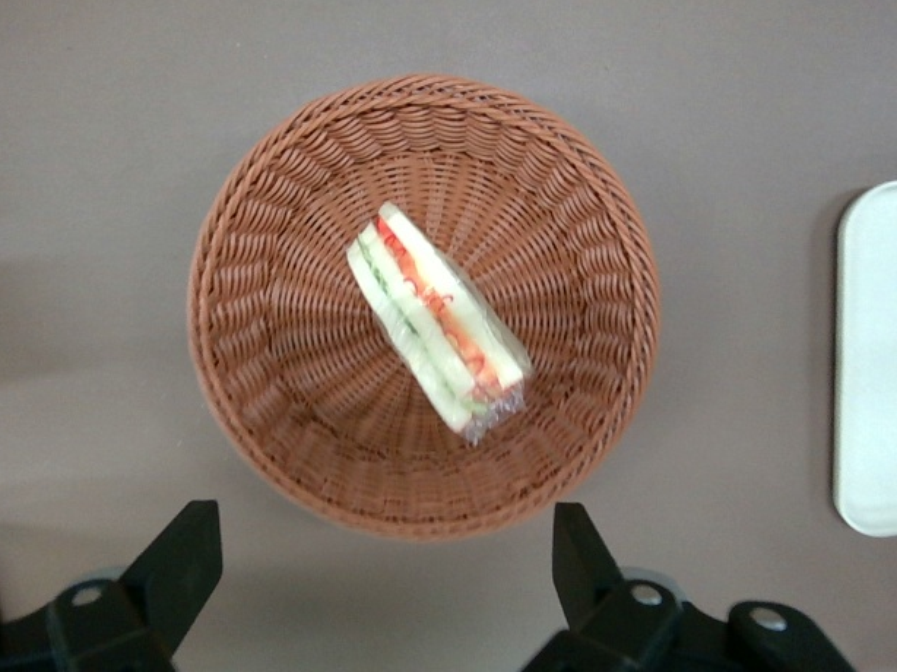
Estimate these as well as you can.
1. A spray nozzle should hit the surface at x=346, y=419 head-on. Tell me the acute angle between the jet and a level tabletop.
approximately 84 deg
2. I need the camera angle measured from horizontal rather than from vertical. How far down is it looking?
approximately 78 deg
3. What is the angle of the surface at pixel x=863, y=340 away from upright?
approximately 83 deg
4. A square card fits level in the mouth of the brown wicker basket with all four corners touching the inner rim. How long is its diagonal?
approximately 0.273 metres
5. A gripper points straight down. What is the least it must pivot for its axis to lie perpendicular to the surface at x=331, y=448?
approximately 55 deg
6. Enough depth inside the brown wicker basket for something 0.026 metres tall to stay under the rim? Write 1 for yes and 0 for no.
1
